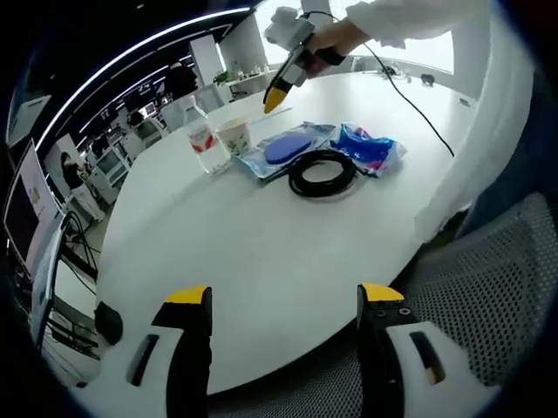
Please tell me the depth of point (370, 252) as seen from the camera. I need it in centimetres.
18.6 centimetres
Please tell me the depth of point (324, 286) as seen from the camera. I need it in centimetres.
17.3 centimetres
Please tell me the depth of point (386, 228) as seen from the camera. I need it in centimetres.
20.1 centimetres
